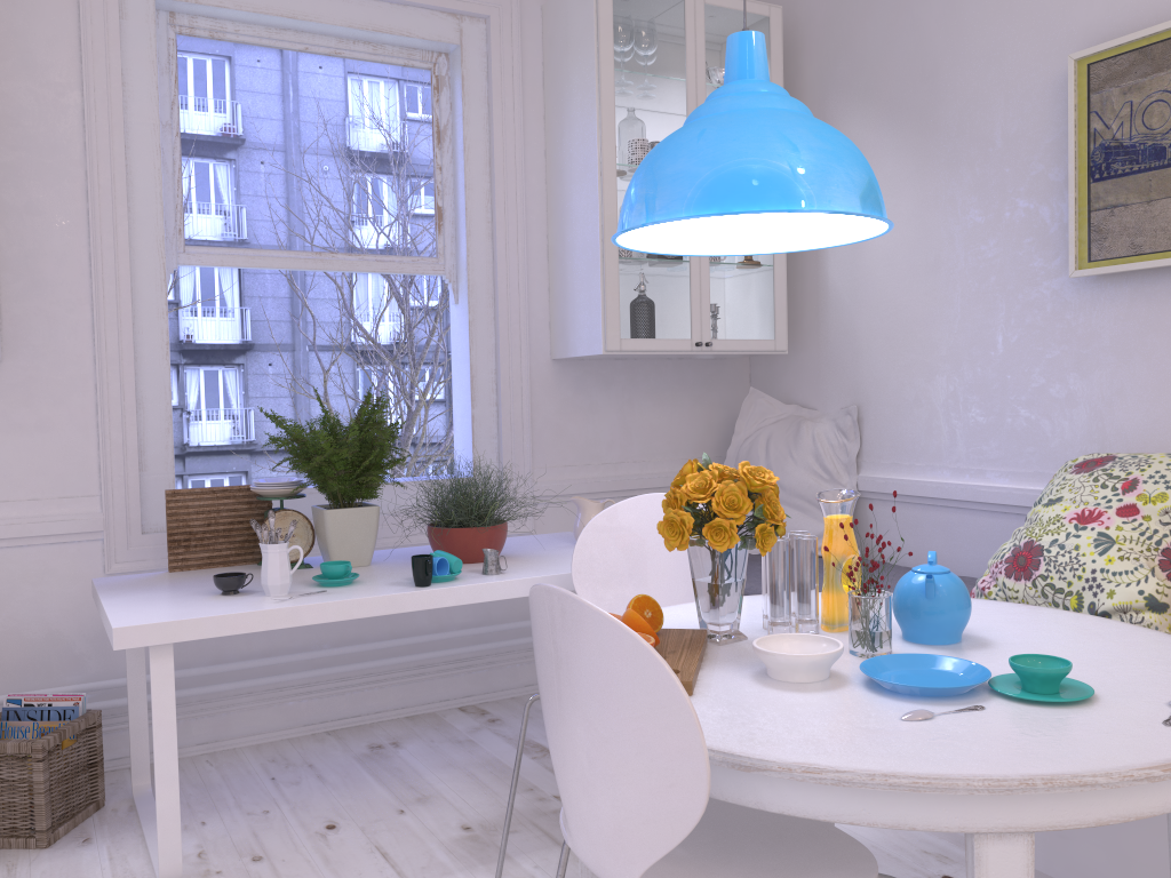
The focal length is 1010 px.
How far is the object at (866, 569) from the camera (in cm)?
177.3
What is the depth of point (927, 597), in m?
1.805
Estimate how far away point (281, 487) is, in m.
2.933
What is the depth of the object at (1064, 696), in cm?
153.0
